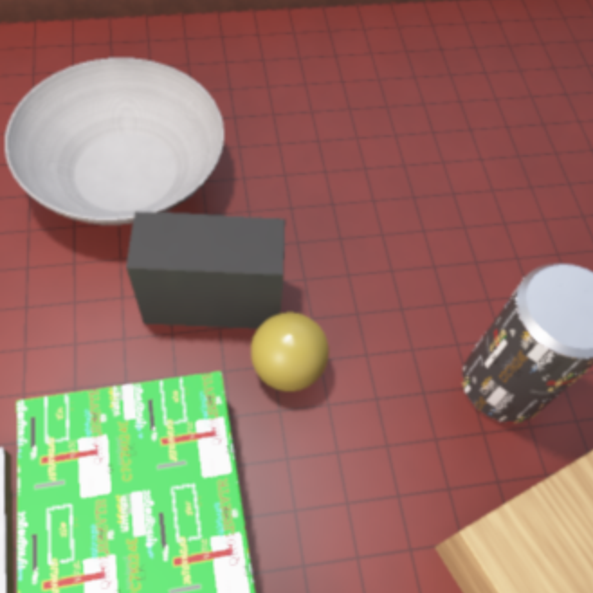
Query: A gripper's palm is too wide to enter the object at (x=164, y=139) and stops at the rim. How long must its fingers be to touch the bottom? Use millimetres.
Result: 45
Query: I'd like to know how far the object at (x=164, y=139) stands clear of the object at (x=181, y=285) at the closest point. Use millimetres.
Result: 19
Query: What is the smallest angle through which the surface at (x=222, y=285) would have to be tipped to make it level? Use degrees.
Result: 90
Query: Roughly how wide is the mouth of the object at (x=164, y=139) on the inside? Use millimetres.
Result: 171
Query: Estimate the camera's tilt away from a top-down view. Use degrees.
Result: 31
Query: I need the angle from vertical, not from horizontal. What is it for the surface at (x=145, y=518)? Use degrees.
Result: 90
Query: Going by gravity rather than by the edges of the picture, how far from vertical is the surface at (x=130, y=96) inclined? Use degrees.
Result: 46
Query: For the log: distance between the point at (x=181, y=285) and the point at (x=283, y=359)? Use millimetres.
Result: 89
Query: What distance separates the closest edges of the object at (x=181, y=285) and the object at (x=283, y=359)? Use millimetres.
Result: 5
